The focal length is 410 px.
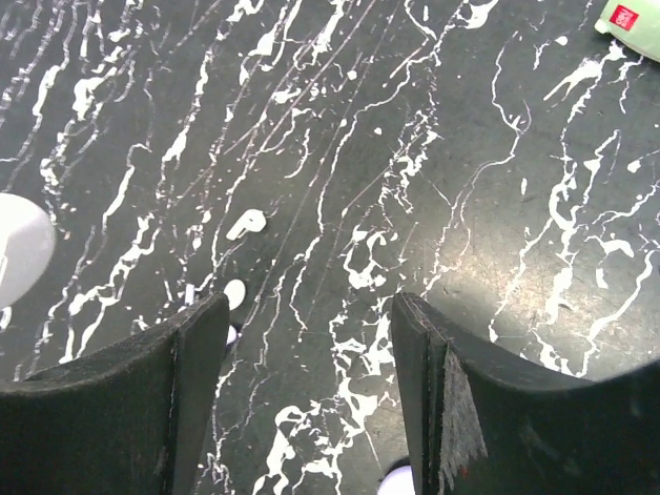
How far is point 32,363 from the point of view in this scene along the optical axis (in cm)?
36.7

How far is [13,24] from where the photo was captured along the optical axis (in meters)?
0.431

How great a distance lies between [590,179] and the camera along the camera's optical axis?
9.58 inches

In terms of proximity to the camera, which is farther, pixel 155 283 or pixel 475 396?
pixel 155 283

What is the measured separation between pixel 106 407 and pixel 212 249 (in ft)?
0.863

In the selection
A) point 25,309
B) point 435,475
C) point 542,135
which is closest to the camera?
point 435,475

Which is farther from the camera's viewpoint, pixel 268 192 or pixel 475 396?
pixel 268 192

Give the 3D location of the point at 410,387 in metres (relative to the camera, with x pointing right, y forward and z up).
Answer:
(0.023, 0.115, -0.039)

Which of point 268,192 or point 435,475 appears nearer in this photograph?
point 435,475

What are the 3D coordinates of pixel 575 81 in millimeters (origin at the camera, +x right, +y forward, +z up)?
(151, 253, 102)

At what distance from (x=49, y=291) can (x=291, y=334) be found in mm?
241

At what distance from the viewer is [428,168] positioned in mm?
275

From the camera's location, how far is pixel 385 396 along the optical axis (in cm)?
26.6

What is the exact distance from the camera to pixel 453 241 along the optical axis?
264 millimetres

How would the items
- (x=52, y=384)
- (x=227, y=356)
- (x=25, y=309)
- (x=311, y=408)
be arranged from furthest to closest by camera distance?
1. (x=25, y=309)
2. (x=227, y=356)
3. (x=311, y=408)
4. (x=52, y=384)

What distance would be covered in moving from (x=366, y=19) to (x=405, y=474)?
1.013 feet

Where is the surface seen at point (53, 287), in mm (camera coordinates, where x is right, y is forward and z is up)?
(-250, 370, -36)

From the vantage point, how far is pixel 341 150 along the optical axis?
296mm

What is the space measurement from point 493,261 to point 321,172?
0.433 ft

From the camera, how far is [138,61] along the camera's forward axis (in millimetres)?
369

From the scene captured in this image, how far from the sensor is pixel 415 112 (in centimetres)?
28.2

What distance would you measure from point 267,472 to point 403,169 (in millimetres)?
229

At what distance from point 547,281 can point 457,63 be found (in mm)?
154
